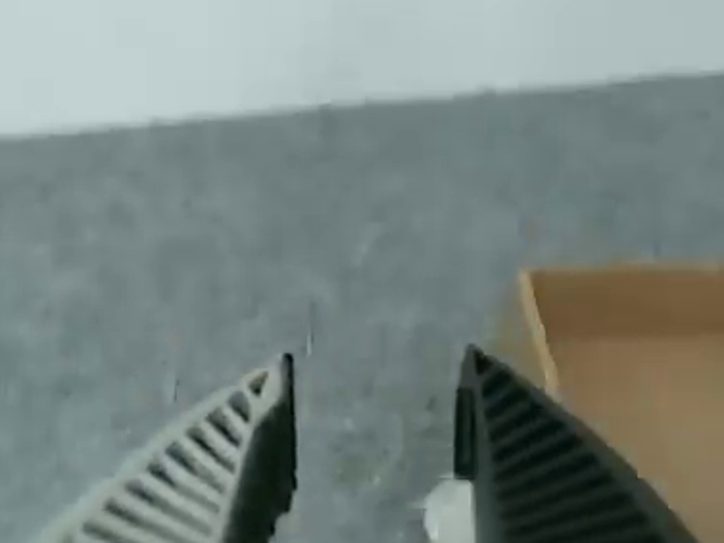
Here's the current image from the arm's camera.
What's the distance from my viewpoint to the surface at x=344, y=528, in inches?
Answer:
Roughly 13.1 inches
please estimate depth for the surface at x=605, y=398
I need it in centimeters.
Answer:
Roughly 37.6 centimeters
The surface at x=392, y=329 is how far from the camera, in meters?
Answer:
Roughly 0.399 meters
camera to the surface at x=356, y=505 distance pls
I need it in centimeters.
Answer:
Roughly 33.8 centimeters
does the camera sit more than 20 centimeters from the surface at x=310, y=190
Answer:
Yep
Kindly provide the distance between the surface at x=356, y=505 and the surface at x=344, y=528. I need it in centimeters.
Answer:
Roughly 1.0 centimeters
